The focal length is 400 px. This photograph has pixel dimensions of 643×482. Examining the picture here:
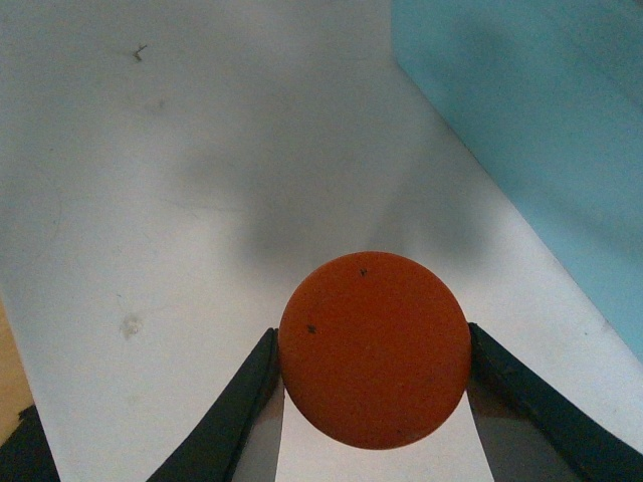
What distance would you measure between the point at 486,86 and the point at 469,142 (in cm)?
4.2

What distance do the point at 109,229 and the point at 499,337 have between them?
0.627 feet

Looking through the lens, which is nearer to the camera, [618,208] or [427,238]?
[618,208]

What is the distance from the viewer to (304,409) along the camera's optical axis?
85 mm

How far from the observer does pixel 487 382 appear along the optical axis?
0.284 ft

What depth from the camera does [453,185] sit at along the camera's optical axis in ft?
0.649

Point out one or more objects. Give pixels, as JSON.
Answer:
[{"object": "box wall", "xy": [532, 132]}]

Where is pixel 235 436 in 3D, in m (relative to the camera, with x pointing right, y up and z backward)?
(-0.015, -0.033, -0.068)

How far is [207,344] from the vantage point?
177mm

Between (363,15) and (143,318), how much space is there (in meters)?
0.204

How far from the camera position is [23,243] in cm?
19.6

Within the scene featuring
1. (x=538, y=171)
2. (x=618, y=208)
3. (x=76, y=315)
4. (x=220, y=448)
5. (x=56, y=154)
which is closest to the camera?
(x=220, y=448)

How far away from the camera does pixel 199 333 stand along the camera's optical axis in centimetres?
17.9

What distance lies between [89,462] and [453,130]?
0.224 metres

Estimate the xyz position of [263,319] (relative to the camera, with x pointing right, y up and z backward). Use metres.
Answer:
(-0.026, -0.033, -0.180)

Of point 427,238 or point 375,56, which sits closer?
point 427,238

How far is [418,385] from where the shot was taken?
0.274 ft

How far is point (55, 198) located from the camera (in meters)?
0.203
